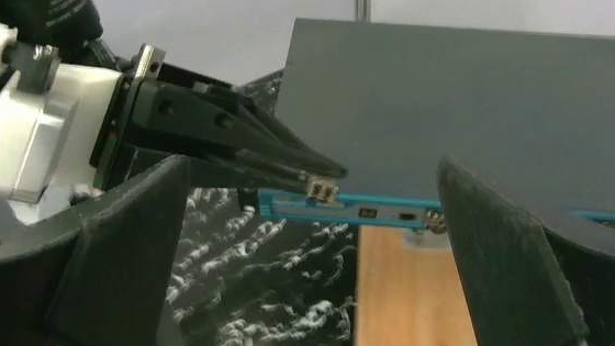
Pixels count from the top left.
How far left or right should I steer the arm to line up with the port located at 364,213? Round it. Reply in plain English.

In the left-right direction, the port located at 364,213 is displaced from the claw by 4 centimeters to the right.

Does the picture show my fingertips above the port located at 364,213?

Yes.

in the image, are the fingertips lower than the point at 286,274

No.

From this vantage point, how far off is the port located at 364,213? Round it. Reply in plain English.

In camera coordinates, the port located at 364,213 has a depth of 39 centimeters.

